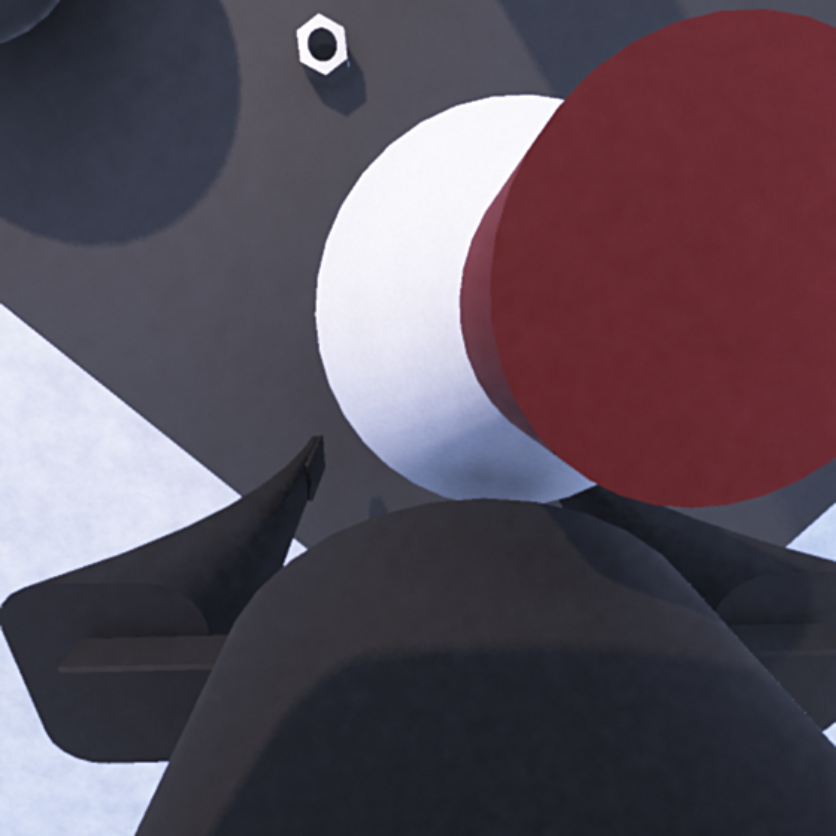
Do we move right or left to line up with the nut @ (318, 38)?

Left, as far as I can tell.

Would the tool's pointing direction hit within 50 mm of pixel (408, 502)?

Yes.

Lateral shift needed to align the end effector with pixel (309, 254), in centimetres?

Looks like 4.6 cm to the left.

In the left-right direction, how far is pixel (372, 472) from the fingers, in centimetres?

I'd say 2.4 cm to the left.

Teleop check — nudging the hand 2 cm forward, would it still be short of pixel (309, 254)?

Yes.

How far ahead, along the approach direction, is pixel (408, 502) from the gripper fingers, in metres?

Roughly 0.020 m.

